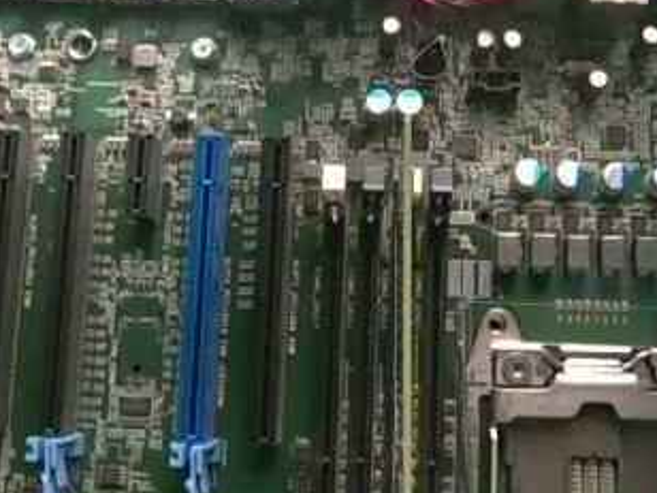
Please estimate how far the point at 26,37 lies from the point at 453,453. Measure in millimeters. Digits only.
185

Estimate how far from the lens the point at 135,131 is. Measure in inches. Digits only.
10.4

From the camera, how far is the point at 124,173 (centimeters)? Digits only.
26.2

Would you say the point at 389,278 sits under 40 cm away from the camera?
Yes

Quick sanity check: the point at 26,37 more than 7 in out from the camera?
Yes

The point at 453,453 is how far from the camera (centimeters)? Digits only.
24.6

